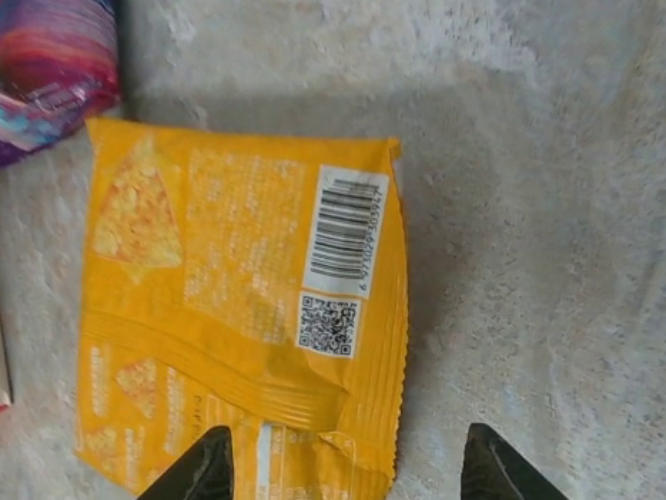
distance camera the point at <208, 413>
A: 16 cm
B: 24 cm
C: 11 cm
A
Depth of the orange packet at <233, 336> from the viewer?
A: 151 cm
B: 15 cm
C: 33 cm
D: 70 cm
B
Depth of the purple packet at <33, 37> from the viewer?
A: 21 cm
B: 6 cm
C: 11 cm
A
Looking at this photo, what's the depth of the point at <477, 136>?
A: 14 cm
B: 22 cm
A
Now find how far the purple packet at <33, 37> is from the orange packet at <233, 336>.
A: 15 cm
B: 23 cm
A
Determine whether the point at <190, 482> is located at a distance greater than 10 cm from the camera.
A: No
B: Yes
A
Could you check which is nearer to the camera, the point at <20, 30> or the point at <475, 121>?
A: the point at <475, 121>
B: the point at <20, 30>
A
